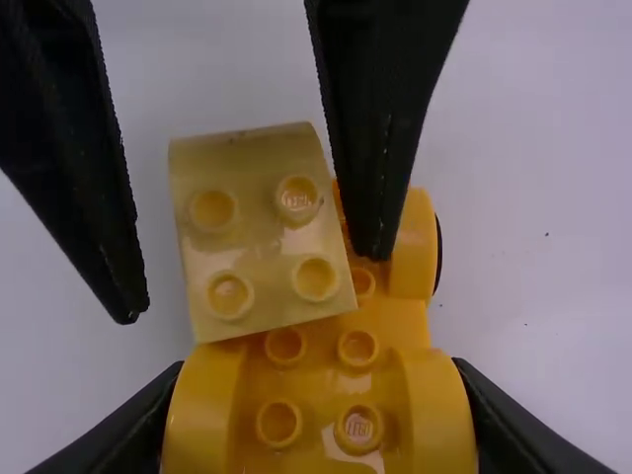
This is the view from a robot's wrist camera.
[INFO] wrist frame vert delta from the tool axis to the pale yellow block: Up: 3.6cm.
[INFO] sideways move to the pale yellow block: Left: 1.3cm.
